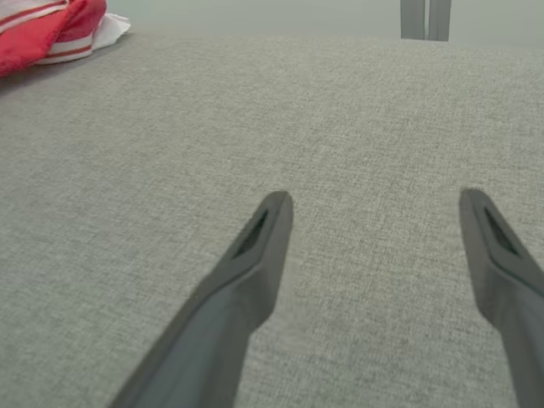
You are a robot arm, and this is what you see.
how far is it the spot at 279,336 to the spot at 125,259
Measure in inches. 3
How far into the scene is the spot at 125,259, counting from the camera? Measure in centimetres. 19
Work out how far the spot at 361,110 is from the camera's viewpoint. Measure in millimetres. 239
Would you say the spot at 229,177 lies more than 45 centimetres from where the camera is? no
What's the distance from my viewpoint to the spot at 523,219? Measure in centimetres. 16
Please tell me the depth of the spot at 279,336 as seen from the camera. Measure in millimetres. 149
